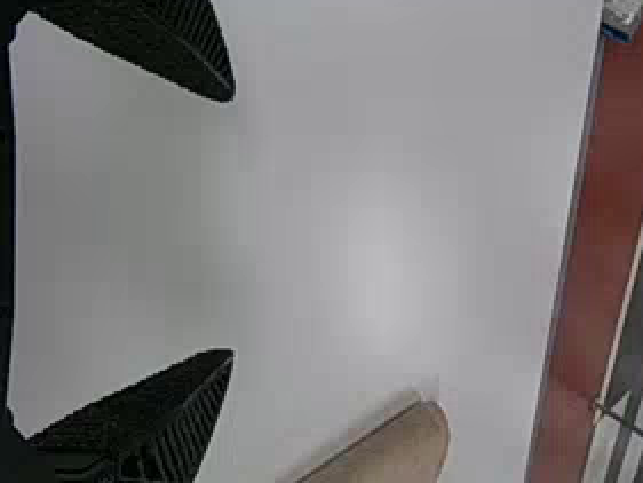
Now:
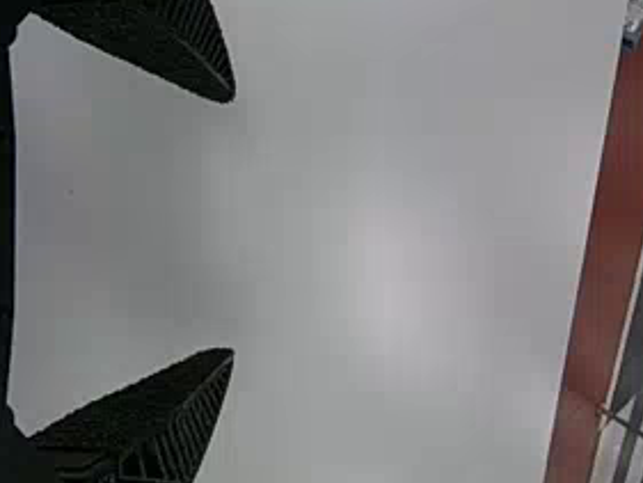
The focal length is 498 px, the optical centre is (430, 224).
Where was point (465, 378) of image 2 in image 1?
[434, 383]
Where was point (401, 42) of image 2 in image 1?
[348, 33]
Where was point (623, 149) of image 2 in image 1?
[618, 145]
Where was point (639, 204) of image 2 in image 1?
[634, 200]
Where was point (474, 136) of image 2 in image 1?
[435, 133]
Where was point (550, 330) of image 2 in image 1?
[526, 333]
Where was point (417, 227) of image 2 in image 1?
[373, 229]
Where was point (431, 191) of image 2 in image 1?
[388, 191]
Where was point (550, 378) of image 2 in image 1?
[527, 381]
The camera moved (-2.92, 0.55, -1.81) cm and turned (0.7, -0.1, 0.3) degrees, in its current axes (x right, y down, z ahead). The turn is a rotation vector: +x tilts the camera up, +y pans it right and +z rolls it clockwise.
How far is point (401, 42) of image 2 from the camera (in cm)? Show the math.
Match in image 1: (348, 33)
Lens distortion: small
Corrected for the turn = (348, 33) rotated by (-0.7, 0.1, -0.3) degrees = (348, 40)
Disparity in x = 348 - 401 = -53 px
Pixels from centre = 348 - 430 = -82 px
Depth = (focal length × move right - pixels from centre × move ahead) / disparity = (498 × (-2.92) - (-82) × (-1.81)) / (-53) = (-1454.16 - 148.42) / (-53) = -1602.58 / (-53) = 30.2 cm
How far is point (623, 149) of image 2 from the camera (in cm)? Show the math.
Match in image 1: (618, 145)
Lens distortion: small
Corrected for the turn = (618, 145) rotated by (-0.7, 0.1, -0.3) degrees = (618, 150)
Disparity in x = 618 - 623 = -5 px, too small to triangulate
Depth ≈ 240.9 cm
